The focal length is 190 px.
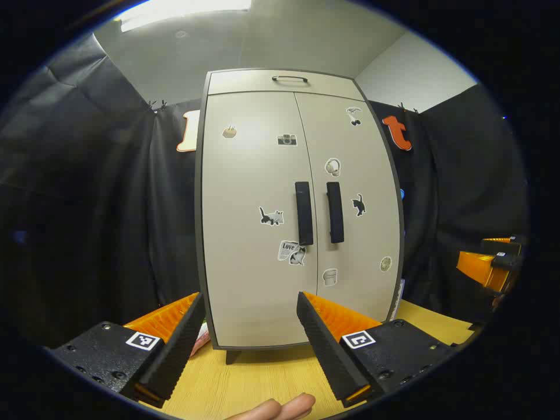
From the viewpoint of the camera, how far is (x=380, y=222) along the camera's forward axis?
43.5 cm

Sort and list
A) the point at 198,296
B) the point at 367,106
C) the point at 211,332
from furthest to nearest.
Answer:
the point at 367,106
the point at 211,332
the point at 198,296

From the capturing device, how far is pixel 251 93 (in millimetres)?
432

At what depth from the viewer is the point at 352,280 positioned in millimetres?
413

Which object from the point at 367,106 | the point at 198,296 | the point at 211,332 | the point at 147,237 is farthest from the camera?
the point at 147,237

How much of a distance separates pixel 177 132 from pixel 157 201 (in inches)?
17.09

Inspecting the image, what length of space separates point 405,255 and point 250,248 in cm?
83.7

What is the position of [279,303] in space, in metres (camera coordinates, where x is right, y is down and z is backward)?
(0.007, 0.248, -0.387)

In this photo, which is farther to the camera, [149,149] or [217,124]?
[149,149]

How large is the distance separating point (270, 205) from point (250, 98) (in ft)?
1.133

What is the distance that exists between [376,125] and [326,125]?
0.605ft

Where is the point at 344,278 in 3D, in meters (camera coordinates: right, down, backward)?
(0.163, 0.186, -0.411)

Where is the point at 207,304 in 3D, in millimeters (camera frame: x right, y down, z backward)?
(-160, 252, -357)

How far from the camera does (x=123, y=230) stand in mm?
551

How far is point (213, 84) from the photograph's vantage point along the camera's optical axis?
1.379 feet

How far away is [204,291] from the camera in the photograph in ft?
1.179

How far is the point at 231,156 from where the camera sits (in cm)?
39.6

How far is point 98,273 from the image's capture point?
0.359 metres

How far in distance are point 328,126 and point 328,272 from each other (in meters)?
0.418

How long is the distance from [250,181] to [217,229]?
5.47 inches

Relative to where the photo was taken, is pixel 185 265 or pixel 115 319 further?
pixel 185 265

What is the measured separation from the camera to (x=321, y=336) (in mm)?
82
